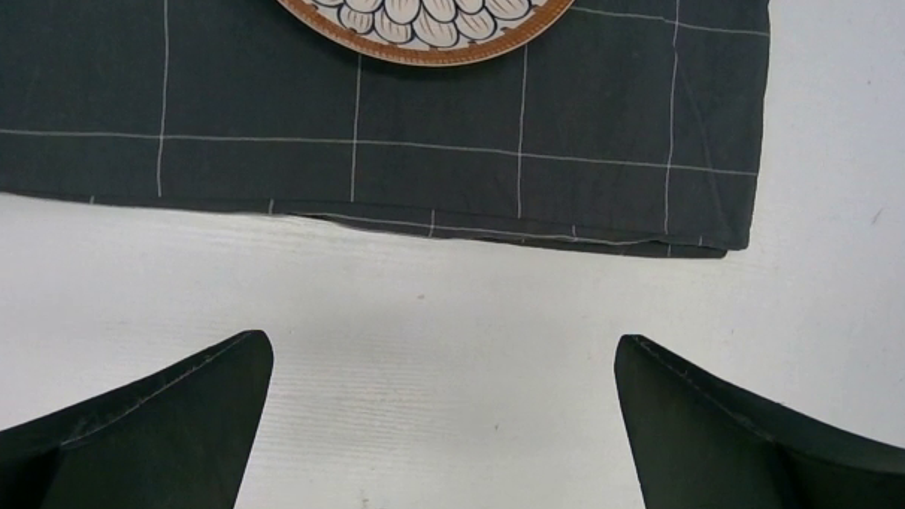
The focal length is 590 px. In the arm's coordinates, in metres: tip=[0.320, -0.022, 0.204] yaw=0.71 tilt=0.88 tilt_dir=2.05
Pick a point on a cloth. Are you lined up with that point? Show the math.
Cloth: pixel (157, 82)
Where the gripper would land if lowered vertically: (367, 297)
Offset right in the image ≈ -0.106 m
Offset up in the image ≈ 0.110 m
Image right, in the arm's axes = (cos(yaw), sin(yaw)) = (cos(0.71), sin(0.71)) = (0.758, 0.652)
Image up, in the arm's axes = (-sin(yaw), cos(yaw)) = (-0.652, 0.758)
Move = offset right × image right + offset up × image up = -0.106 × (0.758, 0.652) + 0.110 × (-0.652, 0.758) = (-0.152, 0.014) m
Target = tip + move = (0.320, -0.022) + (-0.152, 0.014) = (0.168, -0.008) m
Distance to move = √((-0.152)² + 0.014²) = 0.153 m
Lined up (within 0.02 m)? 0.153 ≥ 0.02, so no
